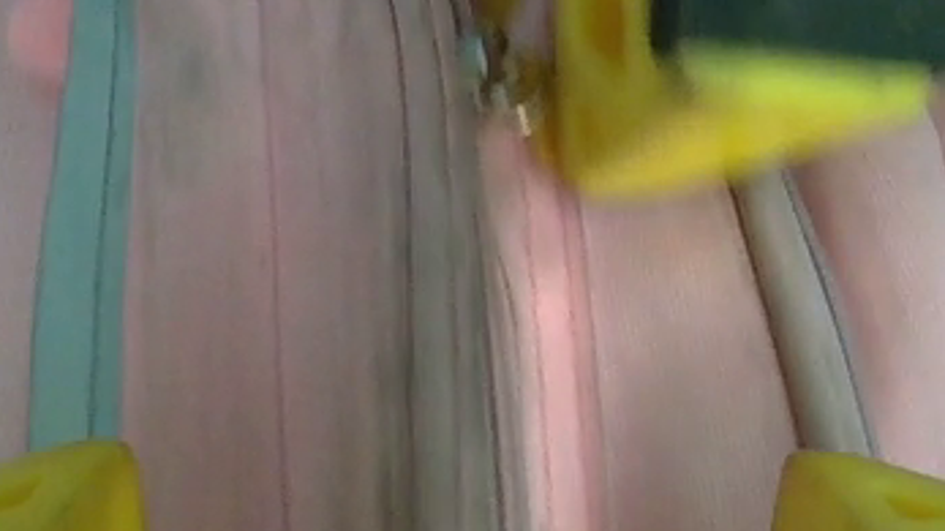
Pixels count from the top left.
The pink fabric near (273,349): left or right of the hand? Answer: Left.
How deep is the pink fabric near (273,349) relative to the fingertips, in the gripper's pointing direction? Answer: 0.032 m.
